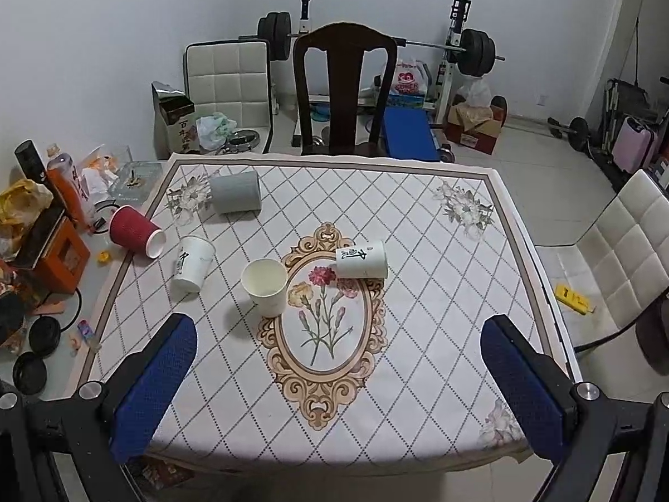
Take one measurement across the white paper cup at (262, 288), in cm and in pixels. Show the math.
Physical size: about 6.7 cm
Endpoints: (244, 288), (287, 288)
Apparent size = 287 - 244 = 43 px
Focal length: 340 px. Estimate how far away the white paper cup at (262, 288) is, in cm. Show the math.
Distance from the camera = focal length * physical size / apparent size = 340 * 6.7 / 43 = 53.0 cm
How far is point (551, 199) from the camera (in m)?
1.922
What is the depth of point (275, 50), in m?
1.902
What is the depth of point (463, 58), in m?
1.923
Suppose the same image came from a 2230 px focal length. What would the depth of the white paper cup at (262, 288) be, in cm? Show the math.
Distance from the camera = focal length * physical size / apparent size = 2230 * 6.7 / 43 = 347.5 cm
